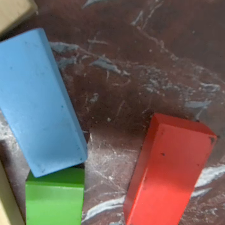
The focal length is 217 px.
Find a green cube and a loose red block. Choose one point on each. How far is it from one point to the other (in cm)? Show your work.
Green cube: pixel (53, 201), depth: about 11.4 cm
Loose red block: pixel (166, 174), depth: about 11.2 cm
Difference in the image plane: about 6.1 cm
Depth difference = 11.4 - 11.2 = 0.2 cm
Total distance = sqrt(difference in the image plane^2 + depth difference^2) = sqrt(6.1^2 + 0.2^2) = 6.1 cm
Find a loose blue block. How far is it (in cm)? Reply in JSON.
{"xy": [30, 104], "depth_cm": 9.5}
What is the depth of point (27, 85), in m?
0.09
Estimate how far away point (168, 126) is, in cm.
10.2
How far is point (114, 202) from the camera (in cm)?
13.6
